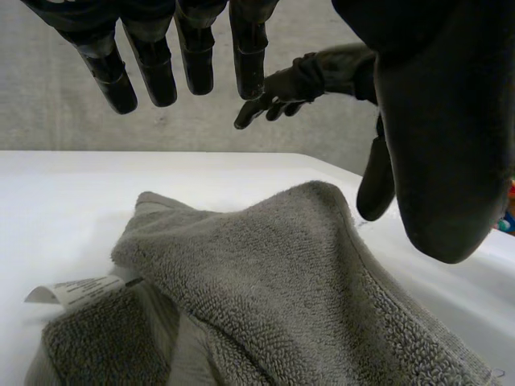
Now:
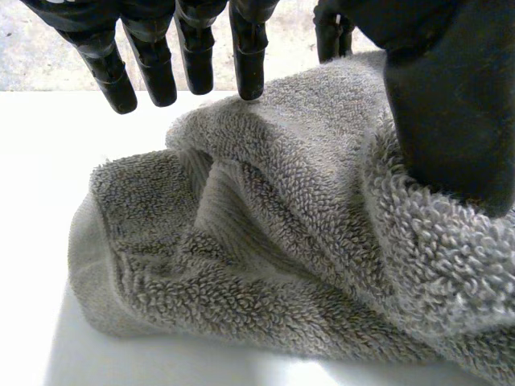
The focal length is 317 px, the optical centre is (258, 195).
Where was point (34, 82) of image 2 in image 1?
out of view
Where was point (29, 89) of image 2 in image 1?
out of view
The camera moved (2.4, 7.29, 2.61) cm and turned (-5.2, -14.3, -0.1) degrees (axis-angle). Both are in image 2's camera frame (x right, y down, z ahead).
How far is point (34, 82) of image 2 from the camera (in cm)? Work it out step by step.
Same point in image 1: out of view, so can't triangulate
Depth by eye ≈ 61.1 cm
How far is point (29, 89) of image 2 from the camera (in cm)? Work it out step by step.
Same point in image 1: out of view, so can't triangulate
Depth by eye ≈ 61.3 cm
